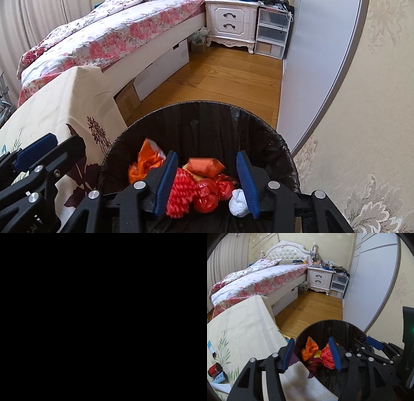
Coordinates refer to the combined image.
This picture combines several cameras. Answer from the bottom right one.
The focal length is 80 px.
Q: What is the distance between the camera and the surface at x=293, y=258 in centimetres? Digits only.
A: 161.9
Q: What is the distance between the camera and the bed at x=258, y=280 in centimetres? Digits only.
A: 55.8
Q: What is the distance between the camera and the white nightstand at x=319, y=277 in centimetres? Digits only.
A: 149.0
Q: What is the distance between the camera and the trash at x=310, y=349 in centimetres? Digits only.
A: 26.3
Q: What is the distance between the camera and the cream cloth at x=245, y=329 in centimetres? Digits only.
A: 15.0
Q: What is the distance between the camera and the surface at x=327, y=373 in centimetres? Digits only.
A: 19.5
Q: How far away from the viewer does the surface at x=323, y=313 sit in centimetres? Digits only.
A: 123.9
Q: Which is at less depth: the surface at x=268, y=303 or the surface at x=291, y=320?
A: surface at x=268, y=303
